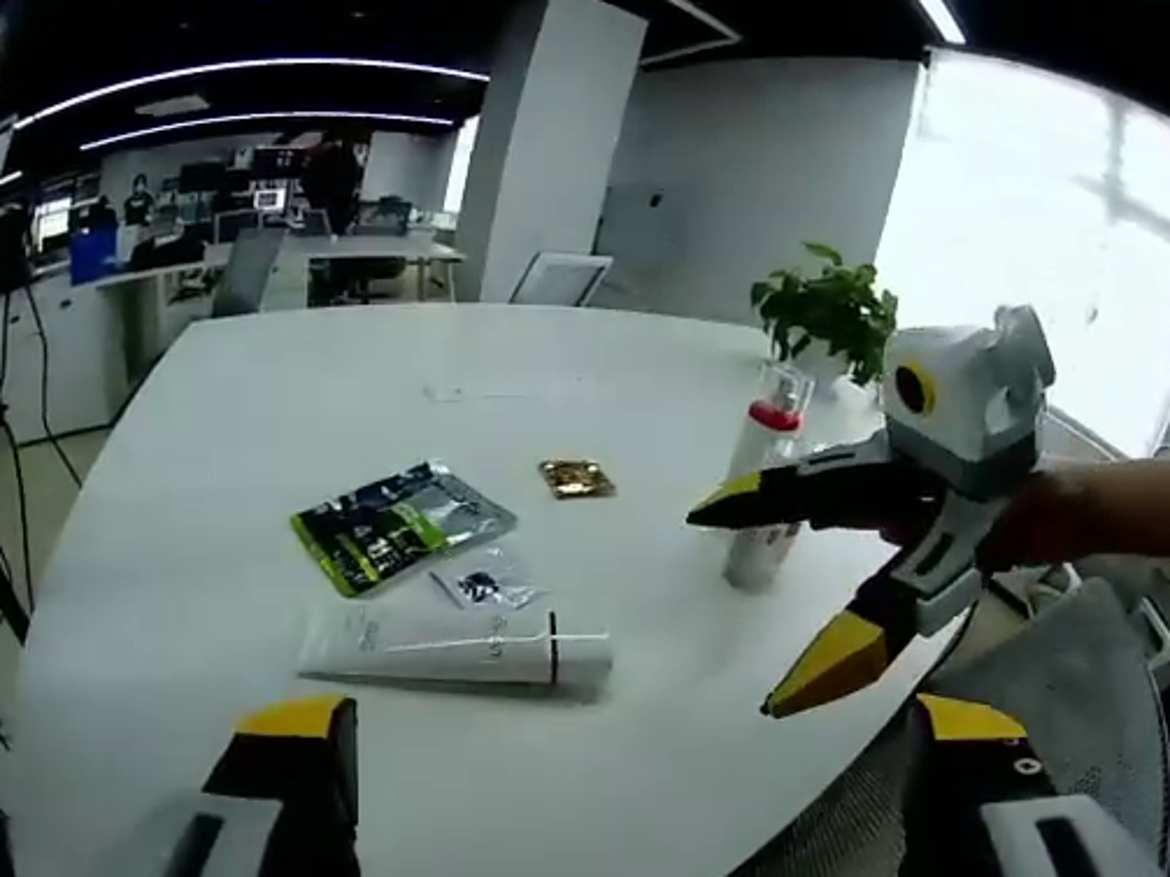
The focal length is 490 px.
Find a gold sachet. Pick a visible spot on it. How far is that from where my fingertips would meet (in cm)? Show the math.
Where the fingertips would meet: pixel (620, 675), depth ≈ 12.4 cm
Gold sachet: pixel (575, 480), depth ≈ 48.3 cm
Ahead = object depth - fingertip depth = 48.3 - 12.4 = 35.9 cm
Right of the fingertips ≈ -5.1 cm
Down from the fingertips ≈ -5.6 cm
Straight-line distance = sqrt(ahead^2 + right^2 + down^2) = sqrt(35.9^2 + (-5.1)^2 + (-5.6)^2) = 36.7 cm
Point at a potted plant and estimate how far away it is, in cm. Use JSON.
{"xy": [824, 312], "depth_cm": 97.9}
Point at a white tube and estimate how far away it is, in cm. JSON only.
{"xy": [457, 652], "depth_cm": 25.1}
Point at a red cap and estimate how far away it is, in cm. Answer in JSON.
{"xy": [775, 417], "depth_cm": 38.4}
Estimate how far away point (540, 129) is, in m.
2.324
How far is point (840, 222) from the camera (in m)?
2.352
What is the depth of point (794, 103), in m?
2.319
